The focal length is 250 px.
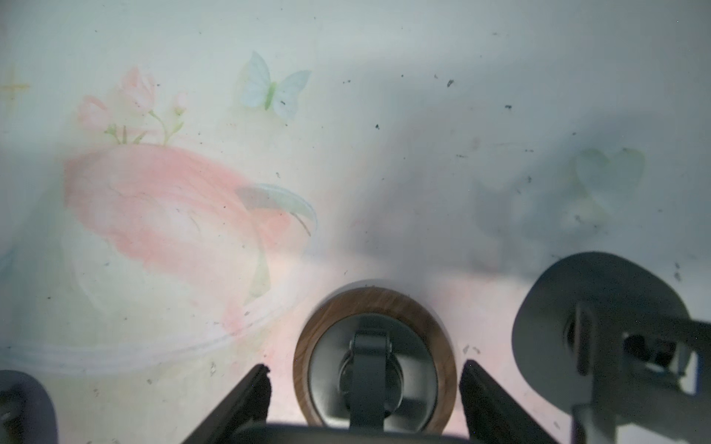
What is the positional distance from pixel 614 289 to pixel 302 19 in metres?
0.228

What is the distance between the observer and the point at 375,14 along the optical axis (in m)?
0.149

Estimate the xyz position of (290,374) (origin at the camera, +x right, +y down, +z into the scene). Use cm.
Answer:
(-4.4, 8.3, 15.6)

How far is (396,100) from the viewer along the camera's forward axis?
0.148 metres

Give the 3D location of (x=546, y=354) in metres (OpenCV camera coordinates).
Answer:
(0.101, 0.062, 0.137)

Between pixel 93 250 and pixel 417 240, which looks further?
pixel 93 250

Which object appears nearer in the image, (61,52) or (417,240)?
(417,240)

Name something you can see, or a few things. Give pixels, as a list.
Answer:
- bare stand (371,357)

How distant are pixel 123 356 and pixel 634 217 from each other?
322 mm

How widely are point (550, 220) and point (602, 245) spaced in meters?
0.029

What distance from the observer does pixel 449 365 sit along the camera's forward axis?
0.457 feet

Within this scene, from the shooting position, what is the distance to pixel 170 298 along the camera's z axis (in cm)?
16.5

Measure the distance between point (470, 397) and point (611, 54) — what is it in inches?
7.03

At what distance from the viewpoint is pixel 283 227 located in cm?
15.6

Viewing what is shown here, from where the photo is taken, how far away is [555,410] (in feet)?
0.452

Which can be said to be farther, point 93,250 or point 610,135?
point 93,250

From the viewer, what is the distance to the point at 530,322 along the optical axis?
0.454 feet

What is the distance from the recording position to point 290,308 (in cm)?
15.6
